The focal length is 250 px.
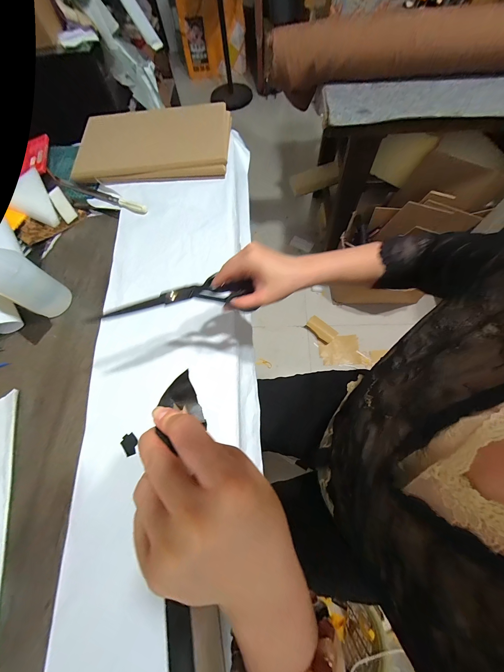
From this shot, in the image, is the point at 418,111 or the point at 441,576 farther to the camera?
the point at 418,111

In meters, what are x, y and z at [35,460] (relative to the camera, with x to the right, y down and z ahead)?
(-0.355, 0.204, 0.407)

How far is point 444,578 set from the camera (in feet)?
0.579

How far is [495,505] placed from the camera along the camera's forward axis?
159mm

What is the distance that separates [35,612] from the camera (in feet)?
1.100

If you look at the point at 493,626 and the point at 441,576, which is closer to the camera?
the point at 493,626

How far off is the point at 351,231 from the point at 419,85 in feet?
1.524

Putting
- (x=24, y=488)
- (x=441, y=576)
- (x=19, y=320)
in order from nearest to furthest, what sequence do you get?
(x=441, y=576)
(x=24, y=488)
(x=19, y=320)

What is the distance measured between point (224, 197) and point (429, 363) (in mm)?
591

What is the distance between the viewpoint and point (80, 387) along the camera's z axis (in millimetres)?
460

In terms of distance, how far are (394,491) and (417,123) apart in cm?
89.5

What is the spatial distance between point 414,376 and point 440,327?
0.188 feet

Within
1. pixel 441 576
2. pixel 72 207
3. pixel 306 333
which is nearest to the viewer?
pixel 441 576

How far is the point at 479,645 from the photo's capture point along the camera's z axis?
152 millimetres

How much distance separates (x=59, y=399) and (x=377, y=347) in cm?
116.0

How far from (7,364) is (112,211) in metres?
0.411

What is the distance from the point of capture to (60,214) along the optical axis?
59.7 cm

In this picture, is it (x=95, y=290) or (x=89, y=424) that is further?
(x=95, y=290)

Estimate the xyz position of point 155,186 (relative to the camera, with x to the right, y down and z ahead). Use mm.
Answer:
(-244, -377, 625)

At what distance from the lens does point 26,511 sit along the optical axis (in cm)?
37.2

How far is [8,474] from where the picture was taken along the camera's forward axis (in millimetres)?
403

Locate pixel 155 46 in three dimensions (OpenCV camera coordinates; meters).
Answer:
(-0.431, -1.300, 1.111)

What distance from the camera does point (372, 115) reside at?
0.669 metres
